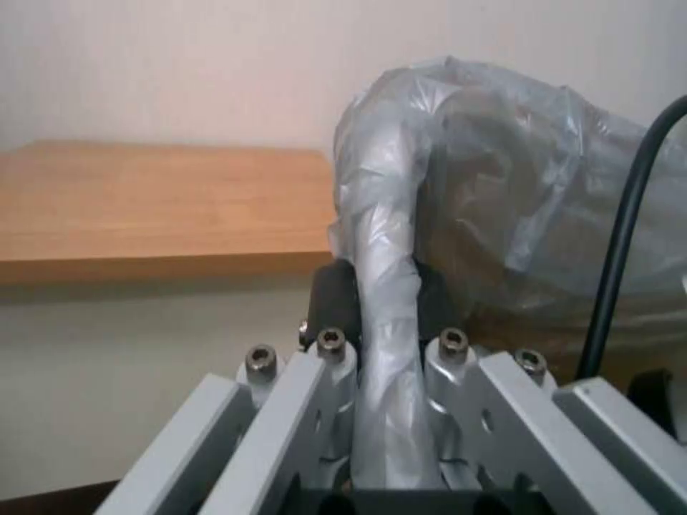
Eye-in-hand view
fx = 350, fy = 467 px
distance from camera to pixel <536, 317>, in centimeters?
roughly 16.1 centimeters
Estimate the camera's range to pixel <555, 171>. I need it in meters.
roughly 0.126 meters
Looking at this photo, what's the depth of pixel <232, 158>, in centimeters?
roughly 48.4 centimeters
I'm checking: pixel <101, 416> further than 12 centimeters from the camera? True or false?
true
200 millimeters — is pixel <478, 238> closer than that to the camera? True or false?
true
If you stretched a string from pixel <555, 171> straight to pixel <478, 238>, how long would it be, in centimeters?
roughly 3.4 centimeters
